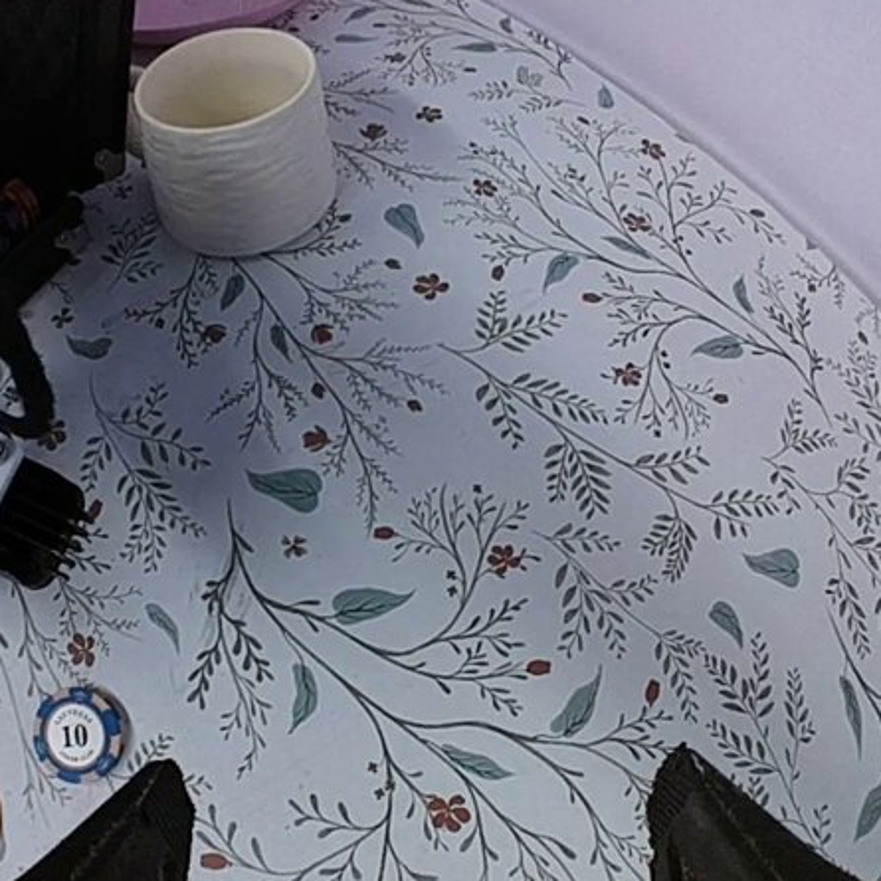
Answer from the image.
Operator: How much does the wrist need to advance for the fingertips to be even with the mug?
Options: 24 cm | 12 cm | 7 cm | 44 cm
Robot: 24 cm
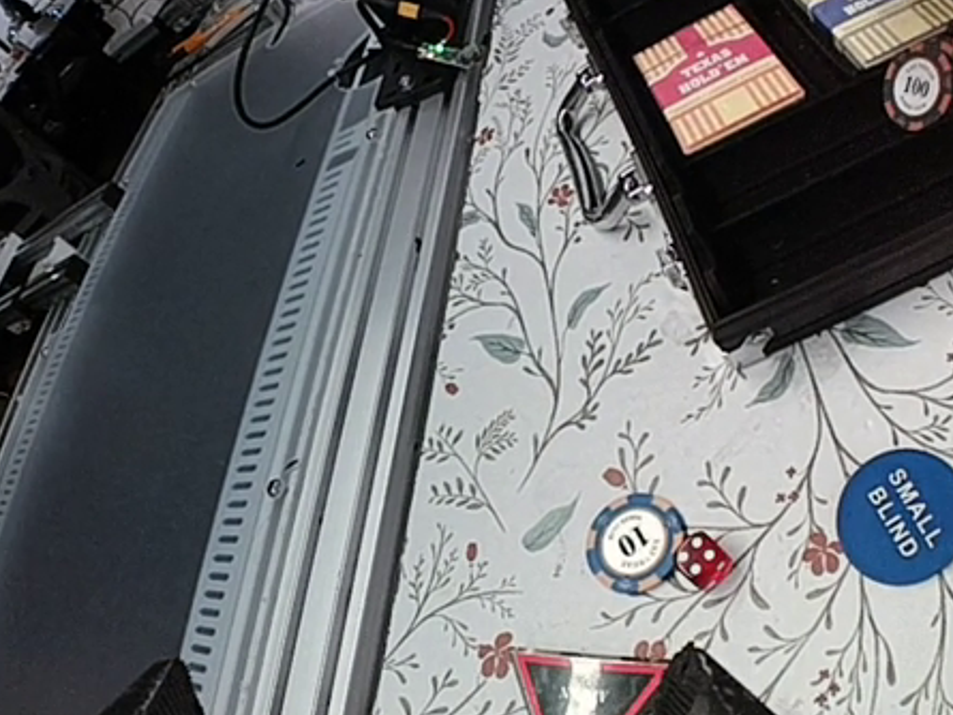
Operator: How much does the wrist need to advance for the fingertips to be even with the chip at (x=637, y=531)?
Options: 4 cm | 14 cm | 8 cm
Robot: 14 cm
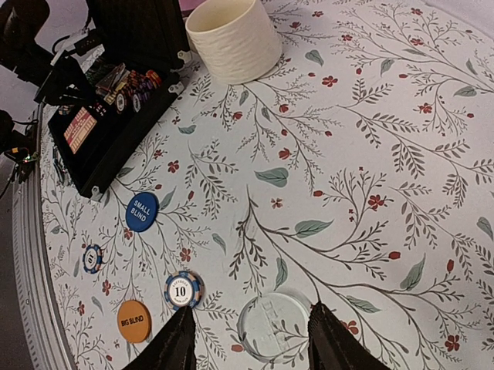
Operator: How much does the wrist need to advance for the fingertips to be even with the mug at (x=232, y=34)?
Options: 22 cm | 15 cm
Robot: 22 cm
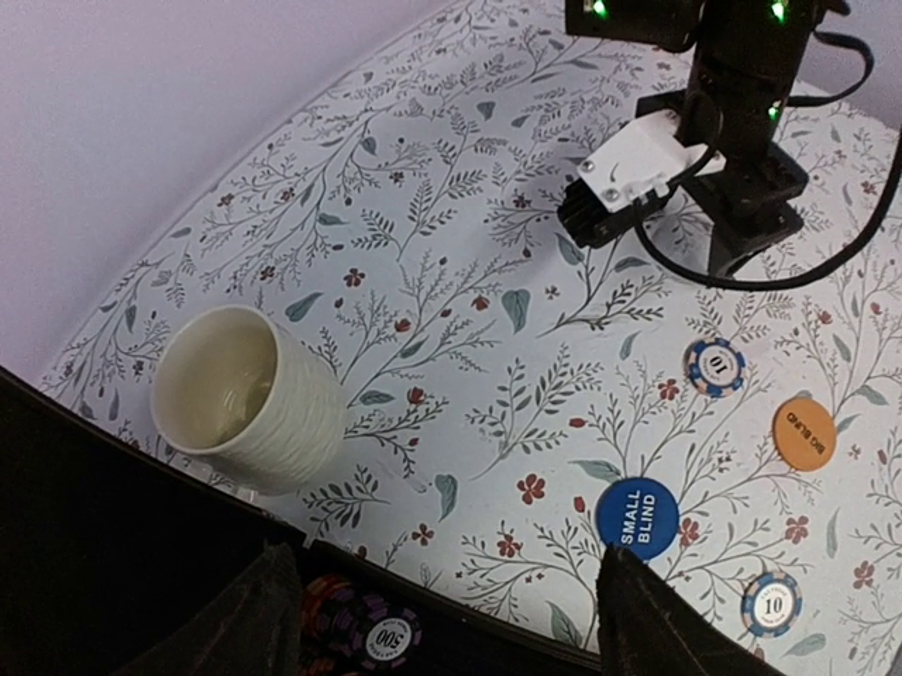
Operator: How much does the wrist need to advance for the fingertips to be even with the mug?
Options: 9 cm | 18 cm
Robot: 18 cm
